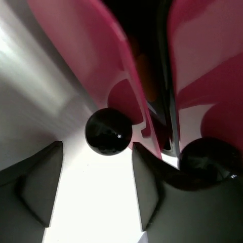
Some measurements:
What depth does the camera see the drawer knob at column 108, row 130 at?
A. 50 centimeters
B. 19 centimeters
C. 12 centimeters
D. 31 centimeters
C.
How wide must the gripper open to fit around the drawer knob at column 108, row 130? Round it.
3 centimeters
